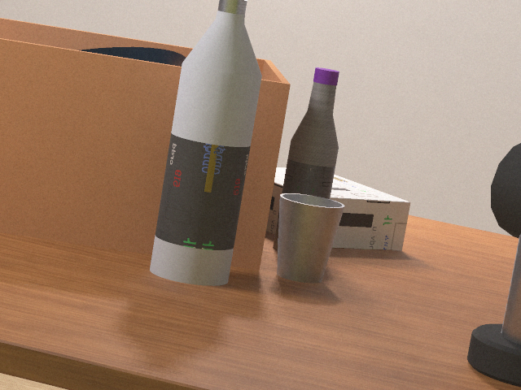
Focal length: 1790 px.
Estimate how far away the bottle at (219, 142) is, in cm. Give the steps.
Physical span ≈ 8.6 cm
Opposite edges: (171, 134), (249, 147)
Apparent span = √((249 − 171)² + (147 − 134)²) = 79 px
Depth = focal length × physical span ÷ apparent span = 1790 × 8.6 ÷ 79 = 194.9 cm
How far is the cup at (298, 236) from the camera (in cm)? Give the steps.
Physical span ≈ 6.3 cm
Opposite edges: (278, 234), (333, 242)
Apparent span = √((333 − 278)² + (242 − 234)²) = 56 px
Depth = focal length × physical span ÷ apparent span = 1790 × 6.3 ÷ 56 = 201.4 cm
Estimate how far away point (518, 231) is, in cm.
176.4
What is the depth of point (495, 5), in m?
5.508
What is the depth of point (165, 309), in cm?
180.4
